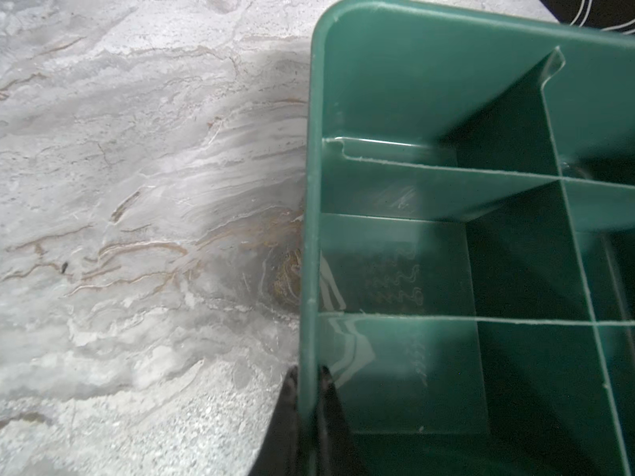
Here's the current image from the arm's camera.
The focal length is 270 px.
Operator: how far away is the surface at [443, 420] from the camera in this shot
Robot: 6.2 inches
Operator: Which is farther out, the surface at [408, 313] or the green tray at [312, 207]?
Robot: The surface at [408, 313]
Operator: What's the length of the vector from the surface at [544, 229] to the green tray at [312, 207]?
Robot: 4.6 inches
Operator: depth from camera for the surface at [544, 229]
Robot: 5.1 inches
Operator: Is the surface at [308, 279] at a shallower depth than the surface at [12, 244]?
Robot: Yes
